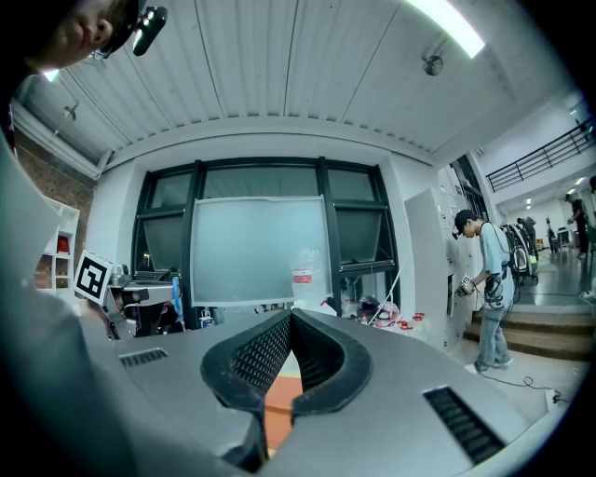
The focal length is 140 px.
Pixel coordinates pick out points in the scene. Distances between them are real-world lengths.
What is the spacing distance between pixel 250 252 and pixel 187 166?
1492mm

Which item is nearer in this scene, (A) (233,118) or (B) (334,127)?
(A) (233,118)

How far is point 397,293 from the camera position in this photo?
5.119 feet

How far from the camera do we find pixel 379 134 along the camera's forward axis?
1.533 meters

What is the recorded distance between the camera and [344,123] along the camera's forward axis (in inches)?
56.52

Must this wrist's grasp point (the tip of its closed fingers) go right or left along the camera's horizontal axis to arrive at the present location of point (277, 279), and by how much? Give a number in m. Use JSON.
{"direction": "left", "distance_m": 0.208}

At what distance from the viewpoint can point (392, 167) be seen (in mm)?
1572

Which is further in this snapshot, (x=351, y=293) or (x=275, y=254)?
(x=351, y=293)

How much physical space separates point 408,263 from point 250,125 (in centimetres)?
244.3

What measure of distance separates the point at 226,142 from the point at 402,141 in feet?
8.089

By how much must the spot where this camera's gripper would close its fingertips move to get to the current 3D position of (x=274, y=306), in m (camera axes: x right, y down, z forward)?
(-0.247, 0.694, 1.383)

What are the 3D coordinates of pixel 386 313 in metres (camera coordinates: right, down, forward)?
(1.005, 0.825, 1.314)

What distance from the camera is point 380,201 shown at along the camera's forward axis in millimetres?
1743

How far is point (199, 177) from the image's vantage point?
1.513 meters

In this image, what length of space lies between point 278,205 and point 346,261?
3.747ft

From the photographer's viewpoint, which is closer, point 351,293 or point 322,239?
point 322,239

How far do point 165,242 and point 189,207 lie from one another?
1.962 feet

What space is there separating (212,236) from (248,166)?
1.000 meters

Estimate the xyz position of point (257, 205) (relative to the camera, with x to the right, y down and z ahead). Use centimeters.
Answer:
(-45.4, -39.5, 156.7)

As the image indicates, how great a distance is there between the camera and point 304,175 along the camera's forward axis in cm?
181.8

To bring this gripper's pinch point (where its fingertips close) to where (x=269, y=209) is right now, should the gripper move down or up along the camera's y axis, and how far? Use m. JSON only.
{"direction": "up", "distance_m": 0.404}

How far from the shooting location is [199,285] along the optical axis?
134.1 cm

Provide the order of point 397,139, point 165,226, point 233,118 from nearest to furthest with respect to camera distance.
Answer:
point 233,118 < point 165,226 < point 397,139

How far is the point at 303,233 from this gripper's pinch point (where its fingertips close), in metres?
1.506

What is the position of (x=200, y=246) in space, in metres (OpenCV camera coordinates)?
(-1.080, 0.076, 1.405)

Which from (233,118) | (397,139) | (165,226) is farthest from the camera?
(397,139)

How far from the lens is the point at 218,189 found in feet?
5.309
